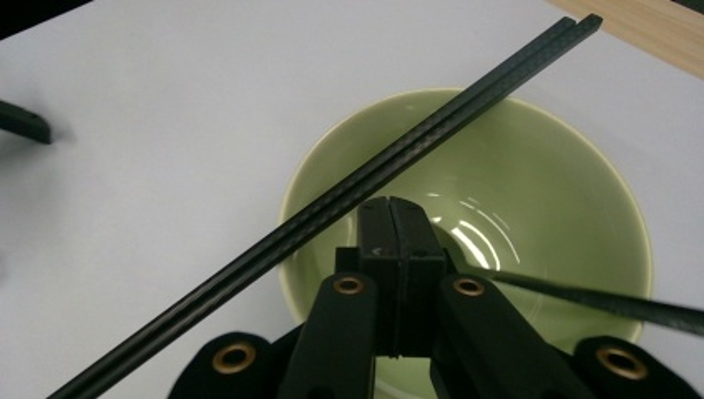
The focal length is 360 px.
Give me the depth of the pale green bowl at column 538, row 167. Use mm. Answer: 150
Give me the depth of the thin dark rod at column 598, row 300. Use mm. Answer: 111
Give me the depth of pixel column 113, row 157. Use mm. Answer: 240
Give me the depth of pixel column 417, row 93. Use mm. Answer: 152
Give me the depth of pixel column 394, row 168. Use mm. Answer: 137
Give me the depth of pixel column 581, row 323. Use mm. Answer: 122
